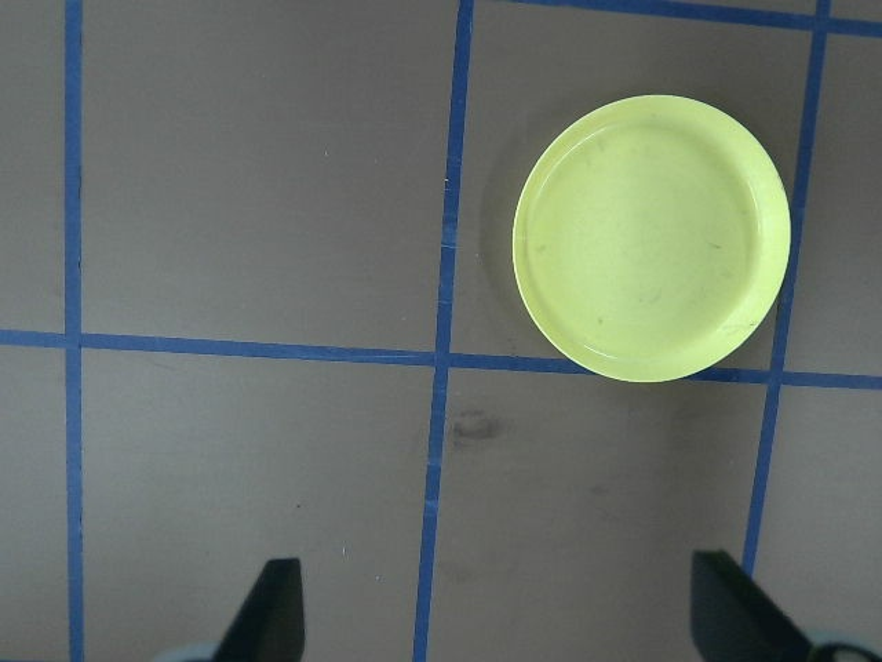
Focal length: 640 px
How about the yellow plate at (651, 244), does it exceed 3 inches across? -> Yep
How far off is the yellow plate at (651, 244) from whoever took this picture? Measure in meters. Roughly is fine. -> That's 0.43 meters.
